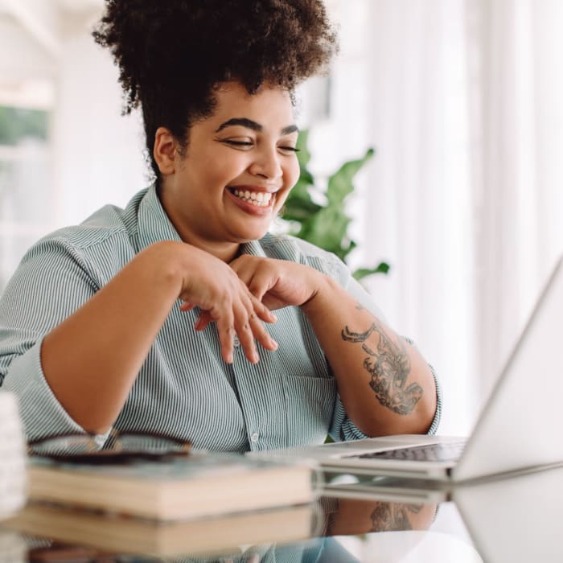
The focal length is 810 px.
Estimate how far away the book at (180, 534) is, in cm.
60.6
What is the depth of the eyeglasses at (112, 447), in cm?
87.0
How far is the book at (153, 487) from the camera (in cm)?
63.4
